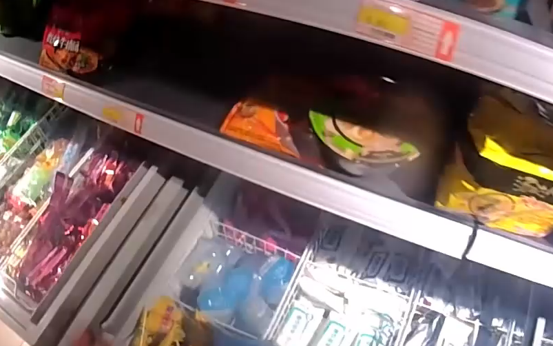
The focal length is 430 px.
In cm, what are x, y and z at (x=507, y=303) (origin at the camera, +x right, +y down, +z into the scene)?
(60.3, 35.1, 95.3)

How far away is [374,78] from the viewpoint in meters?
0.680

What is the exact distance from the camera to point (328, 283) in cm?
105.1

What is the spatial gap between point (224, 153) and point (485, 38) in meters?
0.414

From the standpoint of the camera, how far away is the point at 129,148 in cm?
118.4

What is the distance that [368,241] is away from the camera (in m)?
1.151

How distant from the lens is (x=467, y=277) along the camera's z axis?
1.000 meters

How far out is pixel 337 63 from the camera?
2.318 feet

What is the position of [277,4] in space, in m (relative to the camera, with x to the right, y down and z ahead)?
(0.002, -0.161, 0.386)

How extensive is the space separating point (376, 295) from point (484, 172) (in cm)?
65.9

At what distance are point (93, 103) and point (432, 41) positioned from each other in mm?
582

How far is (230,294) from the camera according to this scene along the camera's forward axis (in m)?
1.075

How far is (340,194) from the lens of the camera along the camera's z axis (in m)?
0.603

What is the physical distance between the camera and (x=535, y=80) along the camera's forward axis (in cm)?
33.4

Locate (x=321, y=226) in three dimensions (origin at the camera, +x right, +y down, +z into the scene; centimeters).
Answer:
(12.0, 14.2, 111.3)
